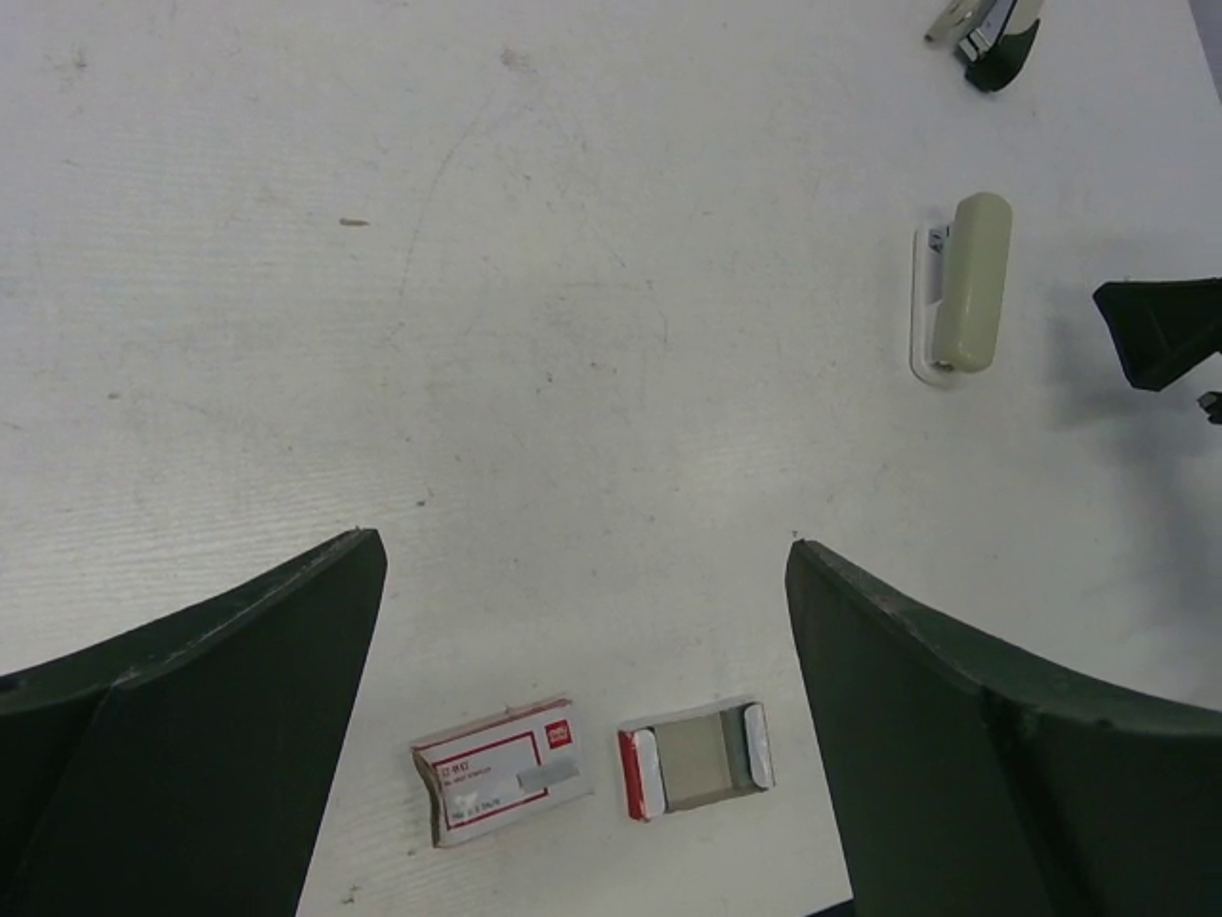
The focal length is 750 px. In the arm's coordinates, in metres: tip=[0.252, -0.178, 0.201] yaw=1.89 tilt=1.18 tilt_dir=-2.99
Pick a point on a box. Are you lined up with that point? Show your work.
Box: at (510, 765)
Going straight down, the gripper lands at: (435, 613)
Gap right in the picture ≈ 0.033 m
Gap up in the picture ≈ -0.060 m
Picture right, in the arm's axes = (cos(yaw), sin(yaw)) = (cos(1.89), sin(1.89)) = (-0.314, 0.949)
Picture up, in the arm's axes = (-sin(yaw), cos(yaw)) = (-0.949, -0.314)
Move = gap right × picture right + gap up × picture up = 0.033 × (-0.314, 0.949) + (-0.060) × (-0.949, -0.314) = (0.047, 0.050) m
Goal = tip + move = (0.252, -0.178) + (0.047, 0.050) = (0.299, -0.128) m
Distance to move = √(0.047² + 0.050²) = 0.069 m
Lined up (within 0.02 m)? 0.069 ≥ 0.02, so no
